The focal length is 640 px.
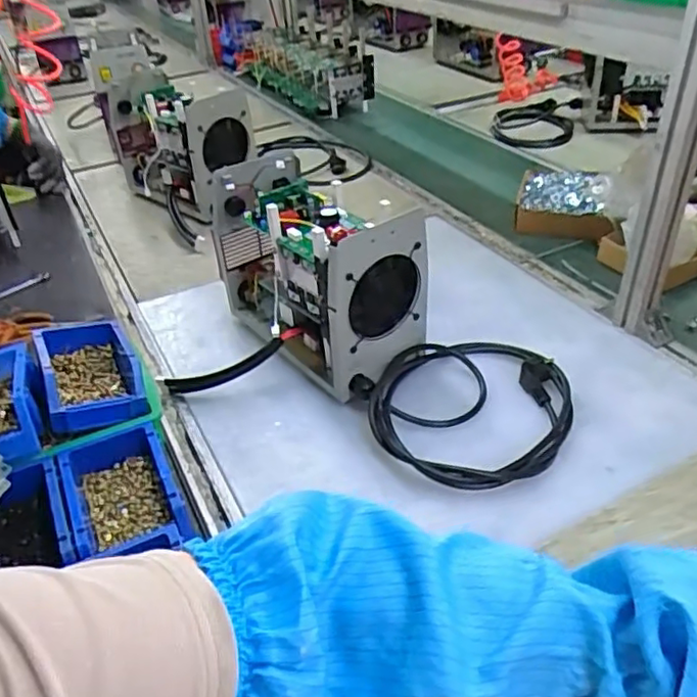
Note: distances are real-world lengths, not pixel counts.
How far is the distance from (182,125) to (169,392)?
2.048ft

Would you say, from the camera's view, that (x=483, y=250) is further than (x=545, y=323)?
Yes

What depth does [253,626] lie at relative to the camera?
0.251 meters

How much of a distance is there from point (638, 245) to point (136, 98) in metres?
1.047

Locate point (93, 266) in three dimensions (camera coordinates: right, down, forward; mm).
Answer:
(-488, -157, 1232)

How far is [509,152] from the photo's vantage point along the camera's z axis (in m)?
1.660

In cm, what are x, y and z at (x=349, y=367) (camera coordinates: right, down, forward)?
(0.1, 2.4, 82.4)

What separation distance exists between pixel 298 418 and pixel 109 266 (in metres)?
0.592

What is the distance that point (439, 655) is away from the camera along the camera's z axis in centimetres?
25.1

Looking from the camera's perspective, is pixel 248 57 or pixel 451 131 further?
pixel 248 57

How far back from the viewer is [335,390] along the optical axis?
84.9 centimetres

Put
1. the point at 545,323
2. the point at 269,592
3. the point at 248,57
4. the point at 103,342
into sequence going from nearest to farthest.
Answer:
the point at 269,592, the point at 103,342, the point at 545,323, the point at 248,57

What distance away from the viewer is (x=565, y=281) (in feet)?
3.461

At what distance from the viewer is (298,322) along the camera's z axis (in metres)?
0.892

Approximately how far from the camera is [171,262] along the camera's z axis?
1.235 m

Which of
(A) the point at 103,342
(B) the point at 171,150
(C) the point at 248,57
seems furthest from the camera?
(C) the point at 248,57

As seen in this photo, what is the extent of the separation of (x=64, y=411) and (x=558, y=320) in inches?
27.68

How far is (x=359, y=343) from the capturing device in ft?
2.632

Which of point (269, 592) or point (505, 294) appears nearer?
point (269, 592)

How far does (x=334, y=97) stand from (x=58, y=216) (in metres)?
0.878

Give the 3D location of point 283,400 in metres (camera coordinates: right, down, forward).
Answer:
(-0.088, 0.070, 0.875)

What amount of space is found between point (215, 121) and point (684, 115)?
0.807m

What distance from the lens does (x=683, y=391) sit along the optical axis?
0.835 metres
